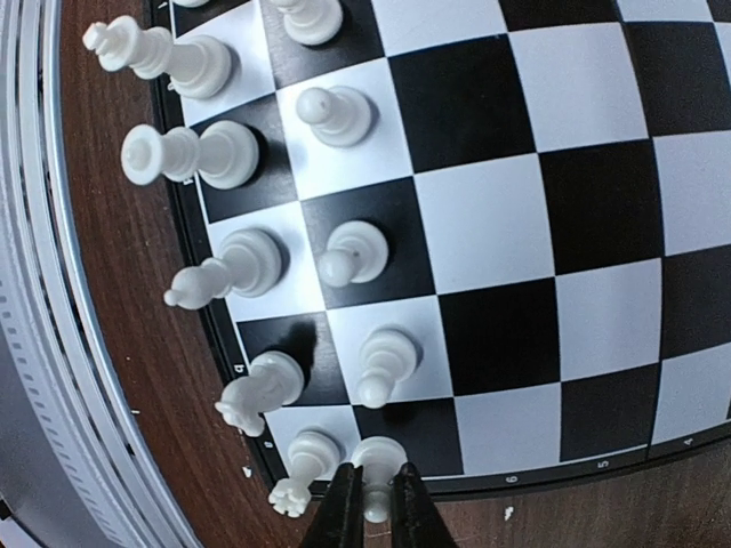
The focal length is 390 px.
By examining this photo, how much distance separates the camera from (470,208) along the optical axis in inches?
3.66

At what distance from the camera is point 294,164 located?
0.330 ft

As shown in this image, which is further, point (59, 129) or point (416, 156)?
point (59, 129)

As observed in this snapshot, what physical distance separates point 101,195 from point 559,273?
6.98 inches

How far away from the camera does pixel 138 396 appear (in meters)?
0.164

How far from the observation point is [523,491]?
0.110m

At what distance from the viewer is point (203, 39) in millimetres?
90

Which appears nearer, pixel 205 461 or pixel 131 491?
pixel 205 461

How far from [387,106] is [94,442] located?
257 millimetres

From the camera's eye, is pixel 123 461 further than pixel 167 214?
Yes

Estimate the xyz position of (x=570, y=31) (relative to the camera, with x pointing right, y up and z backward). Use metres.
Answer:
(0.050, 0.060, -0.076)

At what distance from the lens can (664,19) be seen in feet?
0.221

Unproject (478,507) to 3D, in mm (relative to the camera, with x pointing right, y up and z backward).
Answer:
(44, -97, -134)

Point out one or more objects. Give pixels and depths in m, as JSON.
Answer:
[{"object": "white rook", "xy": [299, 470], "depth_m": 0.108}, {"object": "white pawn", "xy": [378, 457], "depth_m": 0.095}]

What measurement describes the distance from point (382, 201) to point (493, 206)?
1.11 inches

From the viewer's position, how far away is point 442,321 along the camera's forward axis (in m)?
0.102

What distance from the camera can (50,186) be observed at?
6.05 inches

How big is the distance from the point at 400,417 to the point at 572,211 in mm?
76
